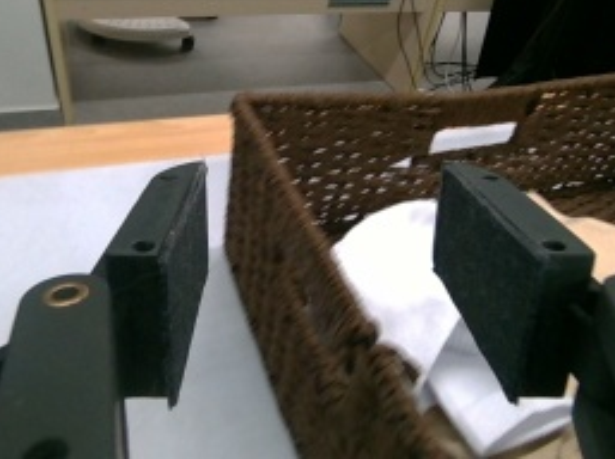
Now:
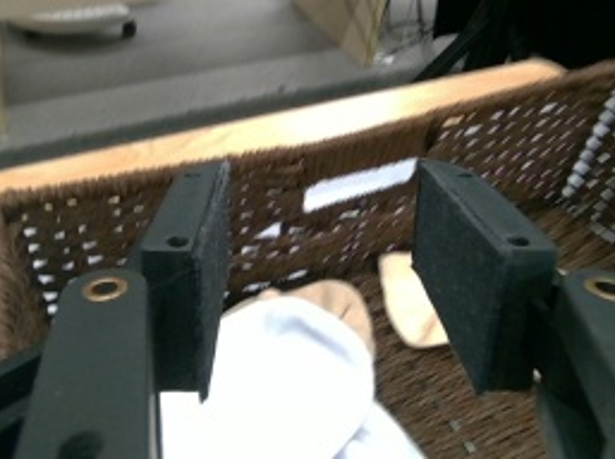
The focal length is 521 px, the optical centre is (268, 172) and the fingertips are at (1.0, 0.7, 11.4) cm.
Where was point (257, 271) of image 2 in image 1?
[386, 196]
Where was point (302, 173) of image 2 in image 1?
[438, 116]
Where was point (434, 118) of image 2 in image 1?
[536, 90]
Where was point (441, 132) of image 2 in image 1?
[539, 103]
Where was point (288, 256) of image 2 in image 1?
[413, 186]
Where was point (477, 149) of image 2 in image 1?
[562, 124]
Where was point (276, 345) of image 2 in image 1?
[414, 235]
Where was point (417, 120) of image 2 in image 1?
[524, 89]
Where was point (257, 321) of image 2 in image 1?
[403, 215]
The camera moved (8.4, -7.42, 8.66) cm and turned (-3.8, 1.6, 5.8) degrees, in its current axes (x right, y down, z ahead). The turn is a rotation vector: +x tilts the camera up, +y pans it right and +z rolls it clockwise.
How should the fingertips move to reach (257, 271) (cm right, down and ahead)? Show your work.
Same point in image 1: (386, 196)
Lens distortion: small
Without the rotation = (386, 196) rotated by (3.8, -1.6, -5.8) degrees = (371, 150)
Parallax in y = 150 - 271 = -121 px
Pixels from centre = 150 - 172 = -22 px
Depth = (focal length * move down - pixels from centre * move ahead) / parallax = (521 * (-7.42) - (-22) * 8.66) / (-121) = (-3865.82 - (-190.52)) / (-121) = -3675.3 / (-121) = 30.4 cm
Right of the camera = (x - centre x) * depth / focal length = (257 - 268) * 30.4 / 521 = -0.6 cm
Down from the camera = (y - centre y) * depth / focal length = (271 - 172) * 30.4 / 521 = 5.8 cm
From the fingertips = (right, down, depth) - fingertips = (-0.6, 5.8, 30.4) - (1.0, 0.7, 11.4) = (-1.6, 5.1, 19.0) cm
Between the fingers? no
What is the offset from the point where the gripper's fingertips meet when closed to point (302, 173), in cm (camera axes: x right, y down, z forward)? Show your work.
Same point in image 1: (438, 116)
Lens distortion: small
Without the rotation = (438, 116) rotated by (3.8, -1.6, -5.8) degrees = (415, 65)
Parallax in x = 415 - 302 = 113 px
Pixels from centre = 415 - 268 = 147 px
Depth = (focal length * move right - pixels from centre * move ahead) / parallax = (521 * 8.4 - 147 * 8.66) / 113 = (4376.4 - 1273.02) / 113 = 3103.38 / 113 = 27.5 cm
Right of the camera = (x - centre x) * depth / focal length = (302 - 268) * 27.5 / 521 = 1.8 cm
Down from the camera = (y - centre y) * depth / focal length = (173 - 172) * 27.5 / 521 = 0.1 cm
From the fingertips = (right, down, depth) - fingertips = (1.8, 0.1, 27.5) - (1.0, 0.7, 11.4) = (0.8, -0.6, 16.1) cm
Between the fingers? no
